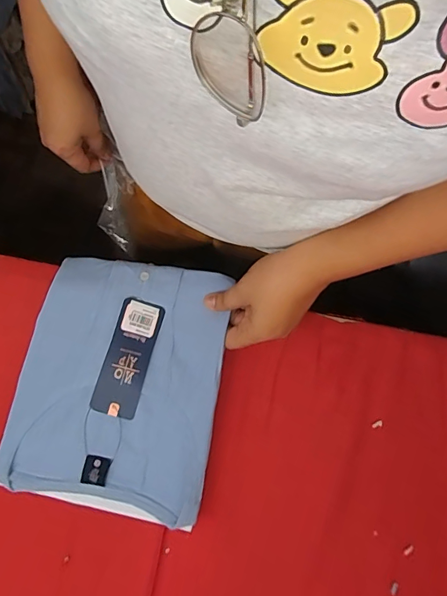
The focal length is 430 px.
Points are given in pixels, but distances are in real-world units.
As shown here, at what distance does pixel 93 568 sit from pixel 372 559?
10.89 inches

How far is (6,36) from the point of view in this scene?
3.657 feet

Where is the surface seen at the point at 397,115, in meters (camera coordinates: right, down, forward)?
(0.080, -0.085, 0.190)

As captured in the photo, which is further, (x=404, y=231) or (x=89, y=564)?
(x=89, y=564)

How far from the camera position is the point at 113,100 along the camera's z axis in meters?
0.284

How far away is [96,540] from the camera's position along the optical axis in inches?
18.08

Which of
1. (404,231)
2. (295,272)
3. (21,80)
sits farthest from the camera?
(21,80)

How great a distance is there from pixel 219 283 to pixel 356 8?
347 mm

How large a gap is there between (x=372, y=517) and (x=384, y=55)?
44.5cm

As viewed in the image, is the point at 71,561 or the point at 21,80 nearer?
the point at 71,561

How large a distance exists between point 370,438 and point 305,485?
8.5cm

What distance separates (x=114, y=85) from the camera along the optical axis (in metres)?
0.259

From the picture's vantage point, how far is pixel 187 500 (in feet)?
1.405

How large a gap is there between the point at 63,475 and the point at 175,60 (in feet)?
1.313

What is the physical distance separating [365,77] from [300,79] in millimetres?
30

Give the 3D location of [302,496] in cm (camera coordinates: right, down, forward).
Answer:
(7.9, 19.9, 46.7)

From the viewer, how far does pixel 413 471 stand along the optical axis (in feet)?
1.561

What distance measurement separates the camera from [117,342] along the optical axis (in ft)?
1.509

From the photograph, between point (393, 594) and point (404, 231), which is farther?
point (393, 594)

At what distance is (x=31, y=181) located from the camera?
145.4cm

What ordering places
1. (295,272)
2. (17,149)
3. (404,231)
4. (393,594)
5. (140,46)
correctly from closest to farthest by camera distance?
(140,46) < (404,231) < (295,272) < (393,594) < (17,149)

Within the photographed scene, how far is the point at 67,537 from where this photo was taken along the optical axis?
0.460 metres

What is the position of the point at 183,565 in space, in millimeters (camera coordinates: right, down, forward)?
(-40, 257, 451)
